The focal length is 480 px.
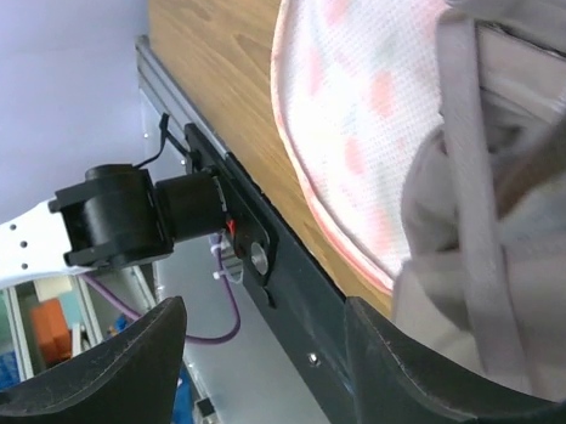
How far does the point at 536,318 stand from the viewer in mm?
137

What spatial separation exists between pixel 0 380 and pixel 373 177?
2.380 metres

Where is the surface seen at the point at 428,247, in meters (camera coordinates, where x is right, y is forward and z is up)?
(0.058, 0.191, -0.014)

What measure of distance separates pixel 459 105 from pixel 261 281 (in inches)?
12.81

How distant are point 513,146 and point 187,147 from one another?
0.450 m

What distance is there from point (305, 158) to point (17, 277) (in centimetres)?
26.3

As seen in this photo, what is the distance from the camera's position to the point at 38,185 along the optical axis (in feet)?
2.306

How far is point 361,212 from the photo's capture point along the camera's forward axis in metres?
0.284

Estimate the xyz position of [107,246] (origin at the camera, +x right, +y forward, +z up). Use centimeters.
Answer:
(-14.6, 39.5, -2.8)

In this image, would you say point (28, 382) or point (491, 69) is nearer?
point (28, 382)

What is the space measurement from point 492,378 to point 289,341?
0.990ft

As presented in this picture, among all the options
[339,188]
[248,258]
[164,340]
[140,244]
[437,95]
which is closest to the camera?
[164,340]

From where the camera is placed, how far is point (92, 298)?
7.607 feet

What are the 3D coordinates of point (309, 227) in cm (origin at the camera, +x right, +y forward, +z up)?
(1.9, 35.1, -1.2)

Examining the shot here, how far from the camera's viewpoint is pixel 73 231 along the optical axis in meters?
0.400

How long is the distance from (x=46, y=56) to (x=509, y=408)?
66.9 centimetres

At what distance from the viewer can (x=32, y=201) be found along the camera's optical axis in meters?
0.712

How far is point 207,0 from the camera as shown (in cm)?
41.5

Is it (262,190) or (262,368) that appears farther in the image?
(262,368)

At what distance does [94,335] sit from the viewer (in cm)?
219.0

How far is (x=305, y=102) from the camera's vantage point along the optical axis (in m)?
0.308

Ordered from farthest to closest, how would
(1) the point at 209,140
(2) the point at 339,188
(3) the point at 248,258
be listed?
(1) the point at 209,140, (3) the point at 248,258, (2) the point at 339,188

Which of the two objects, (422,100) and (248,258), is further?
(248,258)
